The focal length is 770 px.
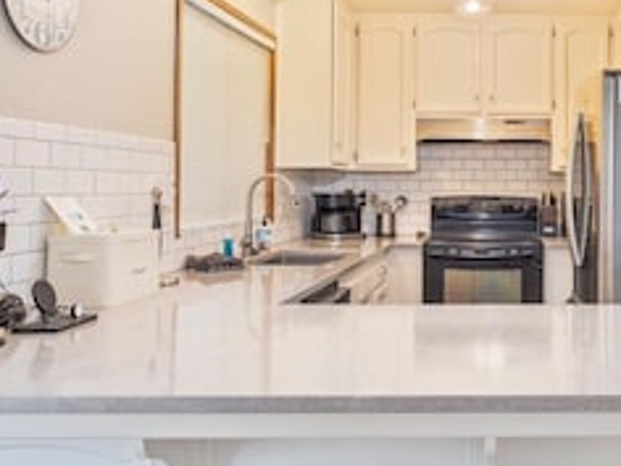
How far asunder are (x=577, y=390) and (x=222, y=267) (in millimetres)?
2054

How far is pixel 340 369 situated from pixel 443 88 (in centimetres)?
327

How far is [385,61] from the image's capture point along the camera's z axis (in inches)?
177

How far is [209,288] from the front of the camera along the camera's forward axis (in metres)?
2.60

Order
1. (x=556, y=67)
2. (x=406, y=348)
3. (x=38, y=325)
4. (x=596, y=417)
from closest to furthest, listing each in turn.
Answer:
1. (x=596, y=417)
2. (x=406, y=348)
3. (x=38, y=325)
4. (x=556, y=67)

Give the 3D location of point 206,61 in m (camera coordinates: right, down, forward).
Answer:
(-0.40, -0.72, 3.37)

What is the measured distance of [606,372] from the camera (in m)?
1.26

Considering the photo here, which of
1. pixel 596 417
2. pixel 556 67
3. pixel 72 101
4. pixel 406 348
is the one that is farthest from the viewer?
pixel 556 67

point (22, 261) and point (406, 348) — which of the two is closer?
point (406, 348)

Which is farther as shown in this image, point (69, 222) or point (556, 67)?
point (556, 67)

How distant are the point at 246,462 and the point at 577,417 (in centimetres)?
71

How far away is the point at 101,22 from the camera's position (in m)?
2.46

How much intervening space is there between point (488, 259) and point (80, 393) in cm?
281

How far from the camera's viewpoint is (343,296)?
3.01 meters

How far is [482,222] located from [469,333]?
2.67 m

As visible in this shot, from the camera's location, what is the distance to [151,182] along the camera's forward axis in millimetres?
2835

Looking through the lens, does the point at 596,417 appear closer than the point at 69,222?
Yes

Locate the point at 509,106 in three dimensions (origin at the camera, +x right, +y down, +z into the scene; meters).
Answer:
(1.15, -0.73, 4.29)

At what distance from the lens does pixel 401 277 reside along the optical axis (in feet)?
13.6

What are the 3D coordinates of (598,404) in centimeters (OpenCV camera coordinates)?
(44, 26, 114)

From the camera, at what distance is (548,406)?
1.16 meters

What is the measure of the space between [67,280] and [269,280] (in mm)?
714

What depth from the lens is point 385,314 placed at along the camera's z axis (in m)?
1.90
